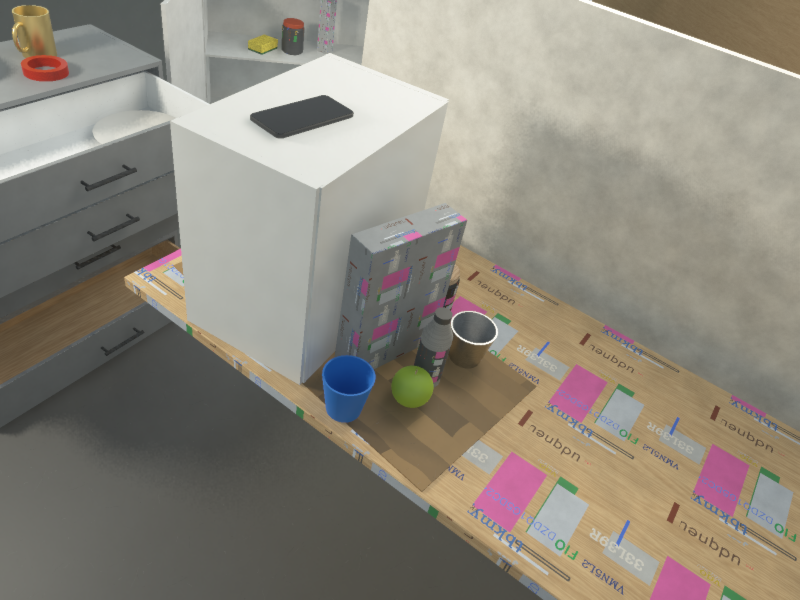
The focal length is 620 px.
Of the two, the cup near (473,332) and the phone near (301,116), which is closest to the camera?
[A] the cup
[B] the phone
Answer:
[B]
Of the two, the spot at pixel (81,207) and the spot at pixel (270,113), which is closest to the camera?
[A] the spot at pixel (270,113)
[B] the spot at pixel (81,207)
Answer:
[A]
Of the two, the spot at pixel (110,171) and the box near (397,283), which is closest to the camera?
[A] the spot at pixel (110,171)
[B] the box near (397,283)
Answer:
[B]
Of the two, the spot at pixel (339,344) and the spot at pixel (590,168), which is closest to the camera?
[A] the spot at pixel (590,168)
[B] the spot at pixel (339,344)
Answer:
[B]
